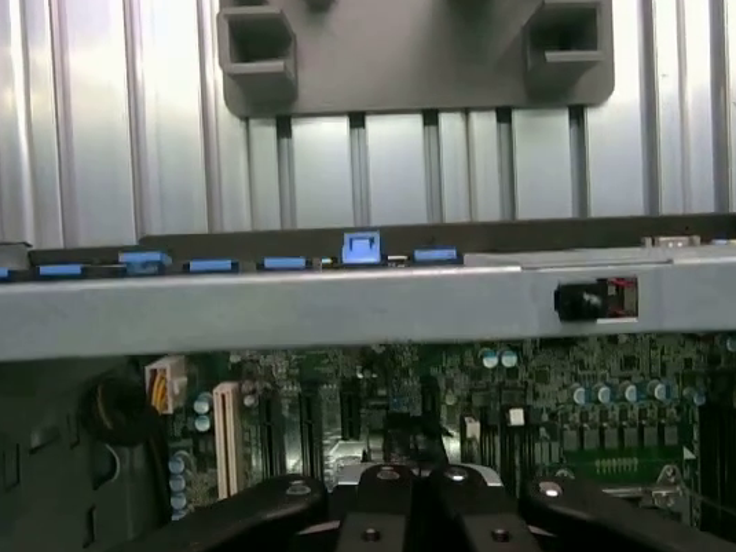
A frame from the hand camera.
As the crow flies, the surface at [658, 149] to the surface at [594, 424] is 15.3 cm.
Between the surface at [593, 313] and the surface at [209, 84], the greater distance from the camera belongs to the surface at [209, 84].
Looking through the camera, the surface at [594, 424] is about 27.5 cm away.
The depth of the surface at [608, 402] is 27.4 cm.
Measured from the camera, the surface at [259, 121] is 29.5 cm away.
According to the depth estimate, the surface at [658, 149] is 28.9 cm from the camera.
